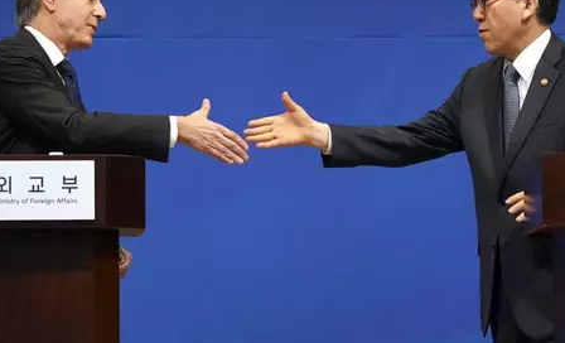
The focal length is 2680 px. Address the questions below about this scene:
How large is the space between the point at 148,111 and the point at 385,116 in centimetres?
82

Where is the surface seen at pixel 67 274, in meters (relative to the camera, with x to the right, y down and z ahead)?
(-0.45, 0.21, 5.61)

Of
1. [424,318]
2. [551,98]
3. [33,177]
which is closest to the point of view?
[33,177]

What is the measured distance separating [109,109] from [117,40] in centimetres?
24

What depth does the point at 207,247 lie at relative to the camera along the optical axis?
9236 millimetres

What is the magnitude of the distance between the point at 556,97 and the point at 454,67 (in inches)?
96.5

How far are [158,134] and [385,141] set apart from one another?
115 cm

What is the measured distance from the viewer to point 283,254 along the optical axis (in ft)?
30.4

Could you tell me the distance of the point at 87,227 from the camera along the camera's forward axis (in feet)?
18.2

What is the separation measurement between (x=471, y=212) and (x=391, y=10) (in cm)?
76

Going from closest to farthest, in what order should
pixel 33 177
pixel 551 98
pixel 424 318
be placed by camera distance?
pixel 33 177 < pixel 551 98 < pixel 424 318

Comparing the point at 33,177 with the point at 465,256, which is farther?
the point at 465,256

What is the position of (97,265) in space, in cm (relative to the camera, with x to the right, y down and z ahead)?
(-39, 20, 564)

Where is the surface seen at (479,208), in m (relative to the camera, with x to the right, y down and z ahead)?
(0.51, 0.10, 6.96)

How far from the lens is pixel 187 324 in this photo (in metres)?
9.21

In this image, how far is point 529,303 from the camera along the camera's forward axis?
256 inches

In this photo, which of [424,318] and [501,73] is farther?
[424,318]

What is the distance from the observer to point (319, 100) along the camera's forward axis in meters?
9.27

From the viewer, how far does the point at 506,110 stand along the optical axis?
707 cm

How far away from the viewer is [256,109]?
30.4ft

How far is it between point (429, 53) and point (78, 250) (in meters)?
3.86

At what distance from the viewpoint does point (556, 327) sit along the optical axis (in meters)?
5.92

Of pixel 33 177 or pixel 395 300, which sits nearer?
pixel 33 177
